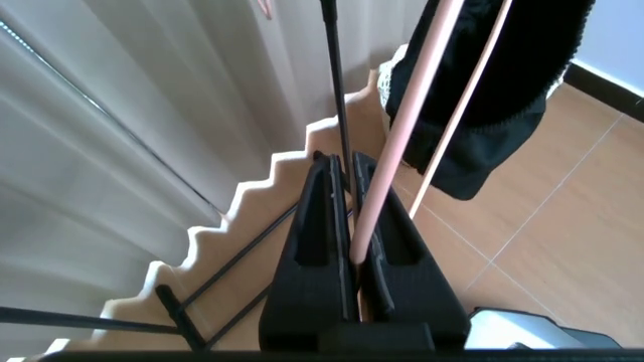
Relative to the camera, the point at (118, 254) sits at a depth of 102cm.
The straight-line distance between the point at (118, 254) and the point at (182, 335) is 34cm.
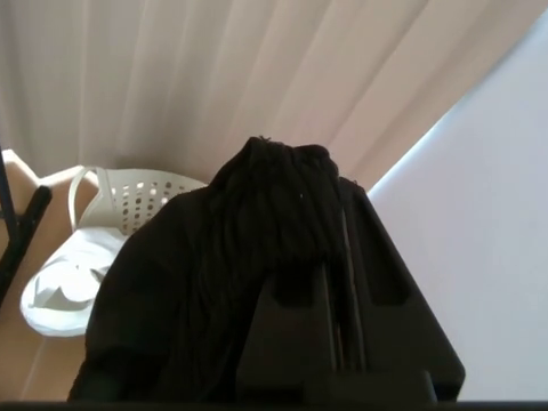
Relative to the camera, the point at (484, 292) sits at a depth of 77cm.
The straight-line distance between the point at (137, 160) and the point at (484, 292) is 103cm.
